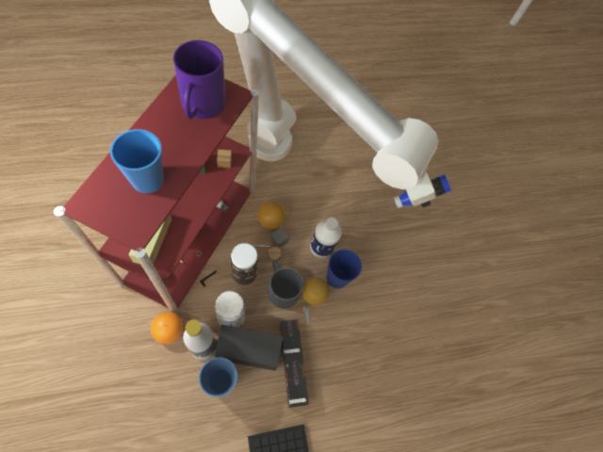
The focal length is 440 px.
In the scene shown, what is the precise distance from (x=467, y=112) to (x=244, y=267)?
3.143 ft

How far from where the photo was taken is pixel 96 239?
3.776 ft

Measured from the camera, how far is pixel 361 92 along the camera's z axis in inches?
34.78

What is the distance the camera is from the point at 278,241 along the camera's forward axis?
1.168 m

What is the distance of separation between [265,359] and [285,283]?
8.72 inches

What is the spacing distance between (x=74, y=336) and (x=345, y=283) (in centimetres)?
66.1

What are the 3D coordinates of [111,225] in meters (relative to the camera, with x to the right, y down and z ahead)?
(-0.319, -0.001, 0.741)

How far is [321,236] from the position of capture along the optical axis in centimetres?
110.1

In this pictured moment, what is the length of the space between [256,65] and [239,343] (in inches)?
25.52

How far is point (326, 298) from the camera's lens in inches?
43.73

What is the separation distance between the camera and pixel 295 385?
1021mm

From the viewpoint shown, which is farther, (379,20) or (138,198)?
(379,20)

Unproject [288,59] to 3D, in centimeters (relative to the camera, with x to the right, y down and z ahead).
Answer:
(-2.6, -34.3, 90.9)

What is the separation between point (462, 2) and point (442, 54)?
31.0cm

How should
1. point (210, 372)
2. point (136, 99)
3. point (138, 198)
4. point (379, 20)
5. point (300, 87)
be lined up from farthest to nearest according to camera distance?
1. point (379, 20)
2. point (300, 87)
3. point (136, 99)
4. point (210, 372)
5. point (138, 198)

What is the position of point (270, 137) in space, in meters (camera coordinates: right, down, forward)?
(-0.084, -0.244, 1.206)

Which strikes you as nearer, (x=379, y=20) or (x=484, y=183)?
(x=484, y=183)

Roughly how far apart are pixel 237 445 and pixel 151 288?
0.427m

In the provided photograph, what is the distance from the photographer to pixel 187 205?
993 millimetres

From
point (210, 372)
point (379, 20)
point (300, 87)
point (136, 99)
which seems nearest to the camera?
point (210, 372)

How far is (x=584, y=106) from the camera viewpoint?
1558mm

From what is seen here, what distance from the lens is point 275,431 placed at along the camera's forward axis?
0.998m
